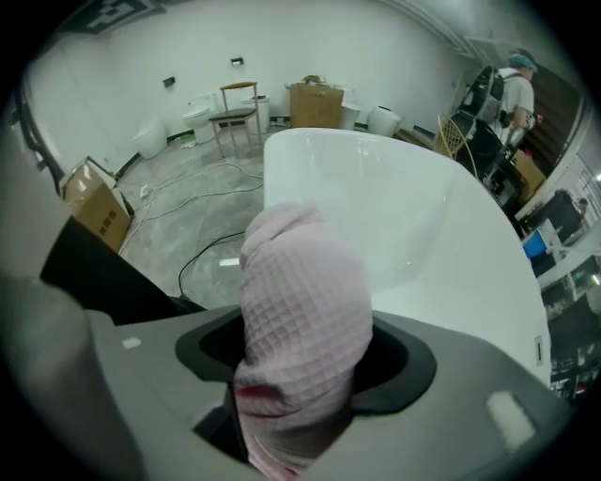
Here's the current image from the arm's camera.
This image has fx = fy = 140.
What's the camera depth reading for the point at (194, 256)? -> The point at (194, 256) sits 28.5 in from the camera.
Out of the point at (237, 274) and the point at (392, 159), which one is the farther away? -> As for the point at (237, 274) and the point at (392, 159), the farther away is the point at (237, 274).
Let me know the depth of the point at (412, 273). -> In this image, the depth of the point at (412, 273) is roughly 19.3 in.
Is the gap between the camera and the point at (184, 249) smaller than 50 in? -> Yes.
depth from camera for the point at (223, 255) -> From the lens, the point at (223, 255) is about 29.0 in away.
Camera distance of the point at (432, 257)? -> The image puts the point at (432, 257) at a depth of 17.0 in.
